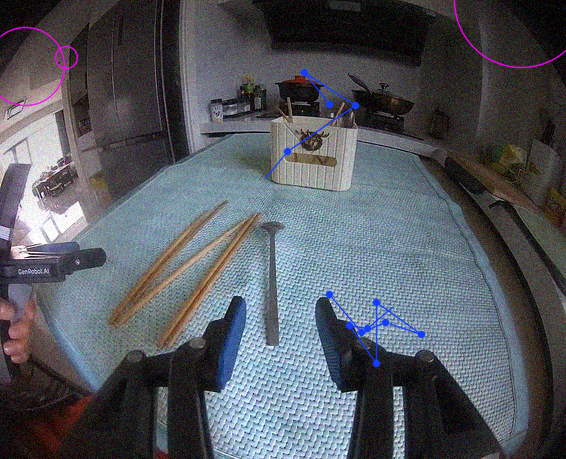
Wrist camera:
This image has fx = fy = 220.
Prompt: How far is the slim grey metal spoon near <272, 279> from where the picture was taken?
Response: roughly 22.9cm

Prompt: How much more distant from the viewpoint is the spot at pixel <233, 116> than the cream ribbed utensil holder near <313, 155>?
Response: roughly 55.9cm

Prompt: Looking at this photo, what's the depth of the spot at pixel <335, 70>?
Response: roughly 95.7cm

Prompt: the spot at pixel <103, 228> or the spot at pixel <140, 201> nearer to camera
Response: the spot at pixel <103, 228>

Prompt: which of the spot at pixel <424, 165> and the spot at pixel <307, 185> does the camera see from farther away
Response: the spot at pixel <424, 165>

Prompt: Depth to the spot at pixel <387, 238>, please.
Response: roughly 28.9cm

